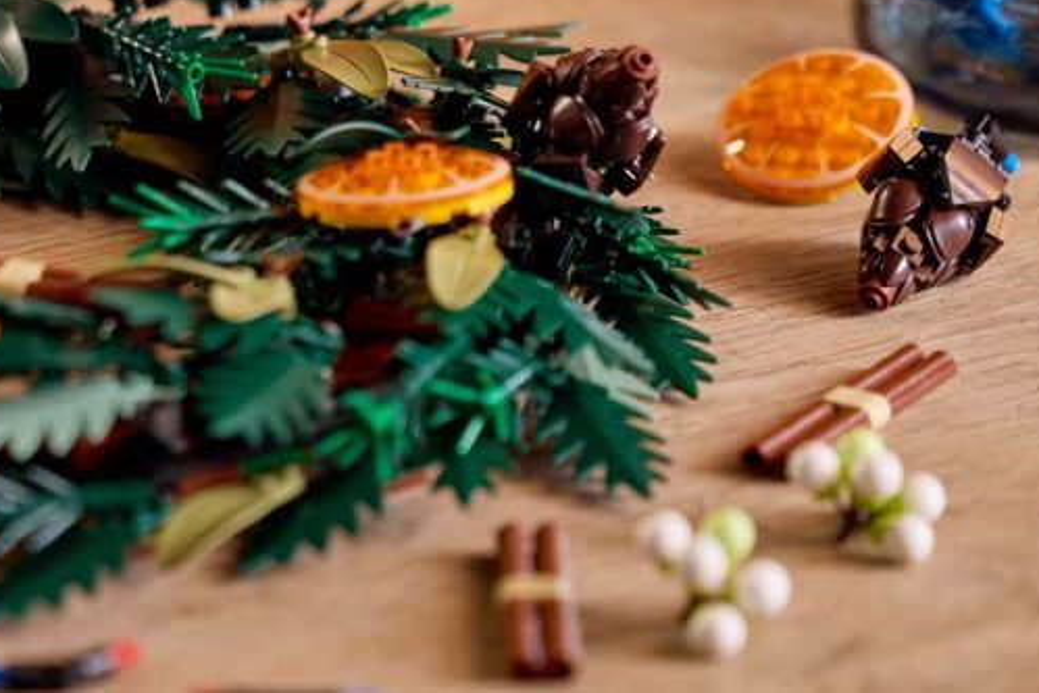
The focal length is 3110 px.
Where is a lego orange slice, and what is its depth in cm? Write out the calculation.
Location: (404, 186)
Endpoints: (298, 196), (509, 175)
Size in the image = √((509 − 298)² + (196 − 175)²) = 212 px
Real size ≈ 4.9 cm
Distance from the camera = focal length × real size / size in the image = 3110 × 4.9 / 212 = 71.9 cm
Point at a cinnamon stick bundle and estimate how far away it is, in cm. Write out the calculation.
Location: (852, 415)
Endpoints: (744, 460), (948, 354)
Size in the image = √((948 − 744)² + (460 − 354)²) = 230 px
Real size ≈ 5.3 cm
Distance from the camera = focal length × real size / size in the image = 3110 × 5.3 / 230 = 71.7 cm
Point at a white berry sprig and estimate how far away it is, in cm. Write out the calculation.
Location: (871, 494)
Endpoints: (798, 446), (933, 535)
Size in the image = √((933 − 798)² + (535 − 446)²) = 162 px
Real size ≈ 3.5 cm
Distance from the camera = focal length × real size / size in the image = 3110 × 3.5 / 162 = 67.2 cm
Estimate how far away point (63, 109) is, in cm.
81.8
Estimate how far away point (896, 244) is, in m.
0.758
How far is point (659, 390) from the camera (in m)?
0.717
